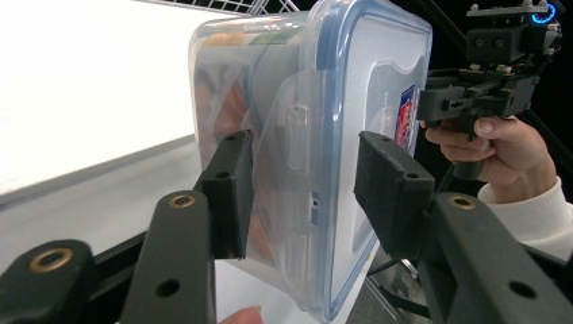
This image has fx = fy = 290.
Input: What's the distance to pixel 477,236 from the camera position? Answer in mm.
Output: 64 mm.
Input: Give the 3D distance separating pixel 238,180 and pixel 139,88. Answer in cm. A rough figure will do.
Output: 47 cm.
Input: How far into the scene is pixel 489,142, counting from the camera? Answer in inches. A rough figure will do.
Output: 11 in.
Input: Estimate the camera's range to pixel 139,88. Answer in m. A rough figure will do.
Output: 0.48 m.
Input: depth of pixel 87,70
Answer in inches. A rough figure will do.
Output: 17 in.
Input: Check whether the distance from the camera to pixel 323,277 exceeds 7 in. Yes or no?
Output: No.
